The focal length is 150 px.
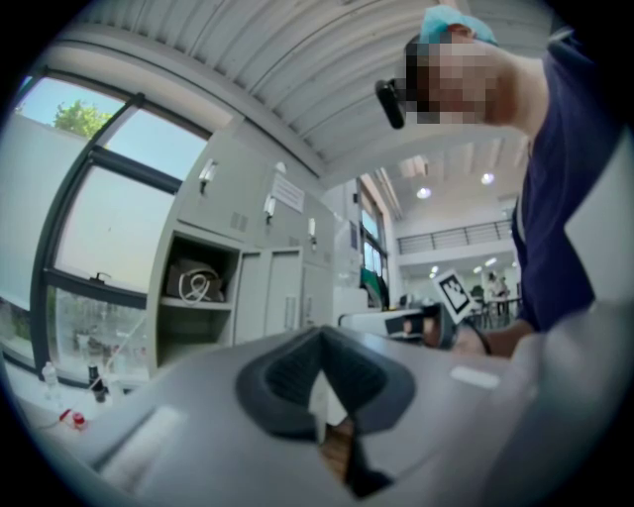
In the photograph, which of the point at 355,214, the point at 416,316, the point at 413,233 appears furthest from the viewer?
the point at 413,233

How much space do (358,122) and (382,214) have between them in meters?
4.93

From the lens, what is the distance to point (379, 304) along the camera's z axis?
2.18 m

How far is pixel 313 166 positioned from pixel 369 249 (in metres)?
2.71

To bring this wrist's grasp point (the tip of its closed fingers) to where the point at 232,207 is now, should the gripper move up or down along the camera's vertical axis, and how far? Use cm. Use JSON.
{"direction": "up", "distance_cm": 22.8}

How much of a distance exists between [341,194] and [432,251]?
190.20 inches

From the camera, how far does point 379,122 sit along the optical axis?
1.18m

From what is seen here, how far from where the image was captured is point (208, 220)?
0.43 metres

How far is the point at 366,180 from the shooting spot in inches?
160.71

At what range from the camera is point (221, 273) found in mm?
627

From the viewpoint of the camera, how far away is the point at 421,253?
5121 millimetres

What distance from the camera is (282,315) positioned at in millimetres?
411

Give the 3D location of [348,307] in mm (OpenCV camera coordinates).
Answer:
(230, 401, 1066)

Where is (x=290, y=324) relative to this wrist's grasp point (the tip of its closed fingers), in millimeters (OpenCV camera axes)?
(-83, 145, 282)

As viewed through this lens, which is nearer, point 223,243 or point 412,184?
point 223,243

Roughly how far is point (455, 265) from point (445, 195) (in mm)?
2759

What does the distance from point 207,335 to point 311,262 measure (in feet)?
2.39

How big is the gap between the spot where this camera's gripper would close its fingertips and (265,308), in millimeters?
375

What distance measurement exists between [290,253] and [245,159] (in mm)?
482

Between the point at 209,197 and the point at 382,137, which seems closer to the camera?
the point at 209,197

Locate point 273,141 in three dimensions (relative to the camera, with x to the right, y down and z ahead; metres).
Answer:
(-0.450, -1.170, 1.296)

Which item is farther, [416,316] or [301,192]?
[301,192]

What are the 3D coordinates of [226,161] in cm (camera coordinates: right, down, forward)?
(-36.2, -36.7, 48.5)

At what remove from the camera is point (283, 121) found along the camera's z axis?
1.24 meters

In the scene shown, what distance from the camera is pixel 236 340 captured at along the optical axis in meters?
0.44

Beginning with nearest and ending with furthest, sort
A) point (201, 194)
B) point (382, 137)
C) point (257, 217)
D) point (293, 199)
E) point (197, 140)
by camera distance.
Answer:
point (201, 194)
point (257, 217)
point (293, 199)
point (197, 140)
point (382, 137)

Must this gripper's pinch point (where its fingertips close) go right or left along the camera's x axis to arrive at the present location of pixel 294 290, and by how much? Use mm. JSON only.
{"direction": "left", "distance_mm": 73}
